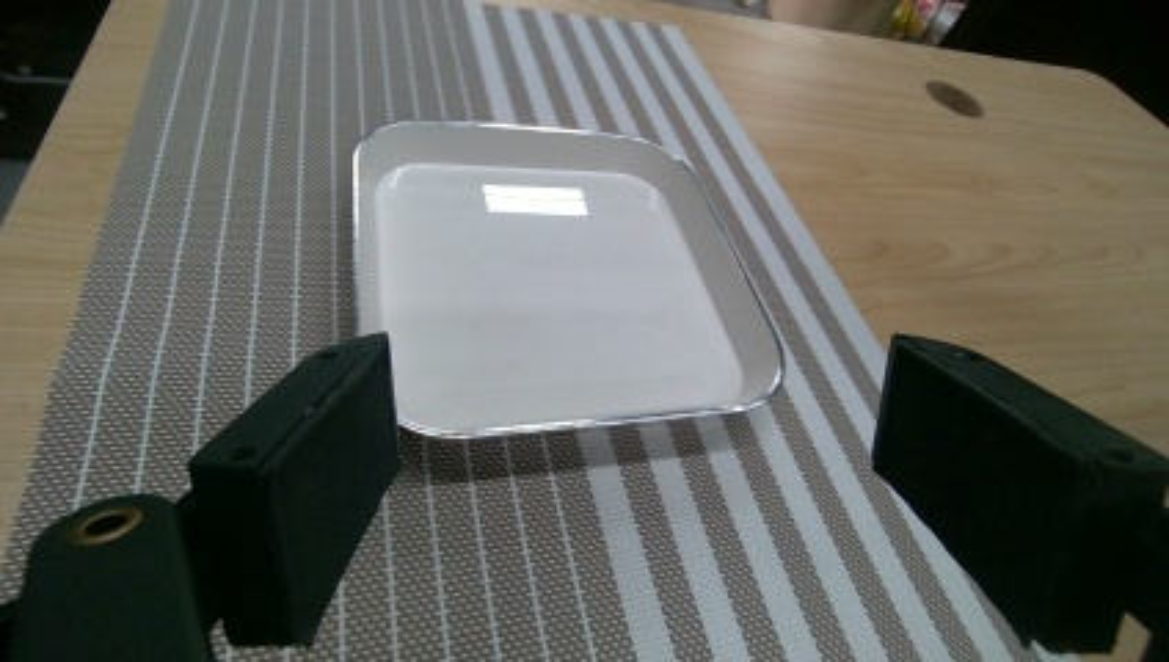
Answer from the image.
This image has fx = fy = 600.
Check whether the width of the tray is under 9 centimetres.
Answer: Nope
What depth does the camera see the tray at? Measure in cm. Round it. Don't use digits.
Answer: Twenty-four centimetres
